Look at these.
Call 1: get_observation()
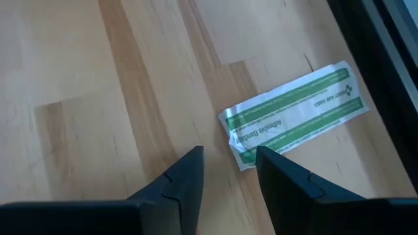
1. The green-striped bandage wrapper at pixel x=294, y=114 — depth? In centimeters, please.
11.6
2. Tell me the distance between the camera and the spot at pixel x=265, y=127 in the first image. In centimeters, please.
11.3
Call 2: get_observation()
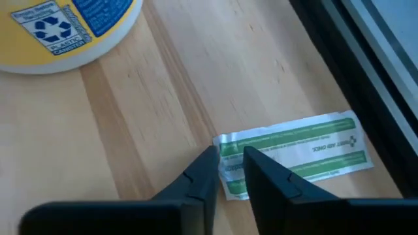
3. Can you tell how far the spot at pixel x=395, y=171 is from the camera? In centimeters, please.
11.4
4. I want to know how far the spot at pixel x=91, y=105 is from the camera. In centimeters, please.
9.8
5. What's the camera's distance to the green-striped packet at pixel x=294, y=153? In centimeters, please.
10.9
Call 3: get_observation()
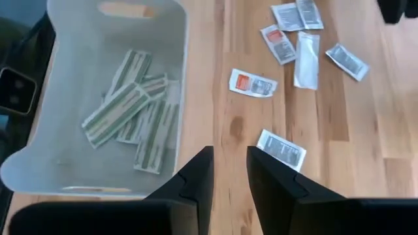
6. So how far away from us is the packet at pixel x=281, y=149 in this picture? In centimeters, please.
27.0
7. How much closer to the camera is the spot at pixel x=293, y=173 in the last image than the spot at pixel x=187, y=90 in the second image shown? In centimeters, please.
3.3
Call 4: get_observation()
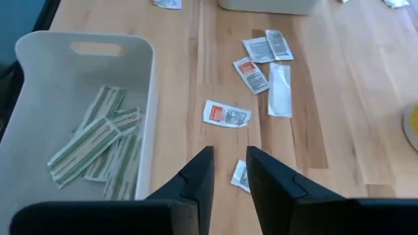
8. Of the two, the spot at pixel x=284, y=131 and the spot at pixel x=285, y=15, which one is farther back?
spot at pixel x=285, y=15
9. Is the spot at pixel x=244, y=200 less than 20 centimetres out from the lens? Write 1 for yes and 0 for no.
0
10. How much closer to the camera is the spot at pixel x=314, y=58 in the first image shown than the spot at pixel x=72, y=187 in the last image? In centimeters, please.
11.0
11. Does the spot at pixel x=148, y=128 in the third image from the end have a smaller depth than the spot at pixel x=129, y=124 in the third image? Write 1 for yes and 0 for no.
1
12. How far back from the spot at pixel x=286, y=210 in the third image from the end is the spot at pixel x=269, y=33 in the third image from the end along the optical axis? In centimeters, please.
6.4
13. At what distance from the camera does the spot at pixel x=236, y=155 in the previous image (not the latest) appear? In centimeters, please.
26.5
